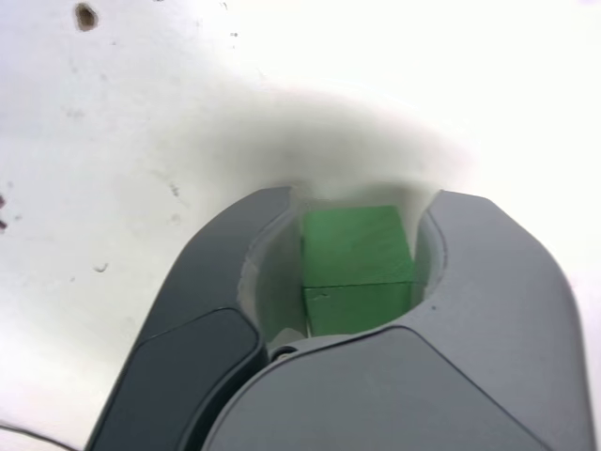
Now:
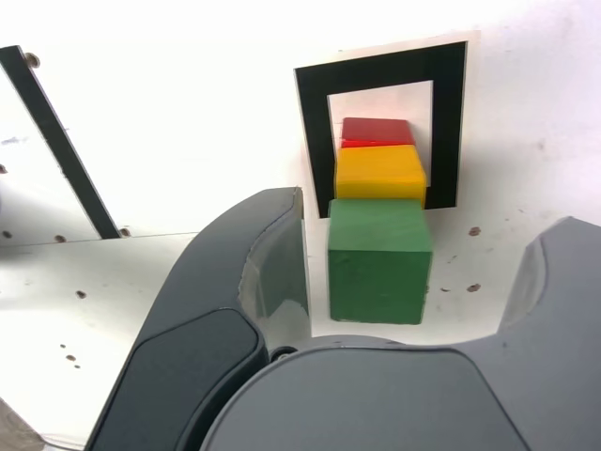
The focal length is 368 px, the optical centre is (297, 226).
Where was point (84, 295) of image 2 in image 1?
[91, 21]
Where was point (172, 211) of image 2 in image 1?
out of view
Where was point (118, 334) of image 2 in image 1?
[130, 152]
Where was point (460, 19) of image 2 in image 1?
out of view
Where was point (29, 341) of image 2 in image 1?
out of view
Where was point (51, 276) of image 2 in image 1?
out of view
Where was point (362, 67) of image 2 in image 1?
out of view
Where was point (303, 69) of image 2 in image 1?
out of view
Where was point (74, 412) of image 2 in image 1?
out of view
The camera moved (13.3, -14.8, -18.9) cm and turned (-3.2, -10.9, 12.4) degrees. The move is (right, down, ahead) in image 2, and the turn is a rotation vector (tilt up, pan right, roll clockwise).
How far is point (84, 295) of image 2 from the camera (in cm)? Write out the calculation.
Match in image 1: (91, 21)
Lens distortion: small
With the camera's turn undone = (91, 21) rotated by (3.2, 10.9, -12.4) degrees = (133, 53)
Parallax in y = 53 − 295 = -242 px
Pixels from centre = 53 − 226 = -173 px
Depth = (focal length × move down − pixels from centre × move ahead) ÷ parallax = (368 × (-14.8) − (-173) × (-18.9)) ÷ (-242) = (-5446.4 − 3269.7) ÷ (-242) = -8716.1 ÷ (-242) = 36.0 cm
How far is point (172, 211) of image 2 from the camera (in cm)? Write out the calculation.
Match in image 1: out of view, so can't triangulate
Depth by eye ≈ 28.8 cm
